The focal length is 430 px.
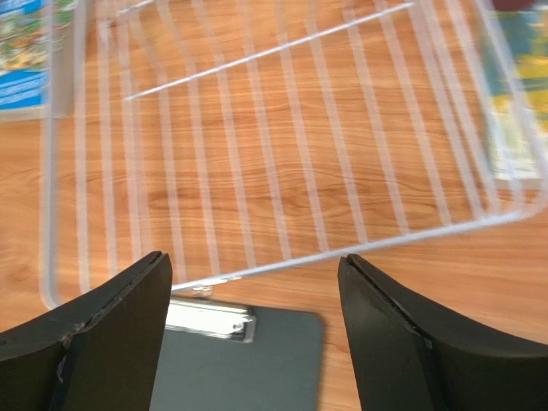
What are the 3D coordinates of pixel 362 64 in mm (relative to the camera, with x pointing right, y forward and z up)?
(79, 388, 125)

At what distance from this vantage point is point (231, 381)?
341mm

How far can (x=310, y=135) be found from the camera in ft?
1.259

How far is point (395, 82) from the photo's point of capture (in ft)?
1.232

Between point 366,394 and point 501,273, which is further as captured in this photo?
point 501,273

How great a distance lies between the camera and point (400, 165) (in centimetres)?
35.4

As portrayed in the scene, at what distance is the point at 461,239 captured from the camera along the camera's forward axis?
32.7 centimetres

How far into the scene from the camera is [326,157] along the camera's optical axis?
1.226 feet

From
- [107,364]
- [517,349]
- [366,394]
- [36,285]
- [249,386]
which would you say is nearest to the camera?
[517,349]

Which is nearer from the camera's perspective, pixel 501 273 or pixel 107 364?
pixel 107 364

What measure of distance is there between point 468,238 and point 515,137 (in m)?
0.080

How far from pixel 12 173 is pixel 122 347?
45.8 cm

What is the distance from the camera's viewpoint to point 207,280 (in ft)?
1.215

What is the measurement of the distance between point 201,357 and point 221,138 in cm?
19.9

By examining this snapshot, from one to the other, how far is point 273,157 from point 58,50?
10.88 inches

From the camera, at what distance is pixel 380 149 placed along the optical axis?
0.363 metres

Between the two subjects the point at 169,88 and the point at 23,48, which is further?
the point at 23,48

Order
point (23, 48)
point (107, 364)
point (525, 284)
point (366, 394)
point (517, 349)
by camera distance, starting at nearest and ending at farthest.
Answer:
point (517, 349) → point (107, 364) → point (366, 394) → point (525, 284) → point (23, 48)

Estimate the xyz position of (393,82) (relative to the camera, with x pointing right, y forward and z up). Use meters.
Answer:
(0.102, 0.376, 0.106)

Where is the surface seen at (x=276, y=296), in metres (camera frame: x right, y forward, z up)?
(0.002, 0.352, -0.075)

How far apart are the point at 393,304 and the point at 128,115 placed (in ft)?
1.349

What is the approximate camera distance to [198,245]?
0.384 metres

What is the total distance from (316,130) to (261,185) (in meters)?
0.069
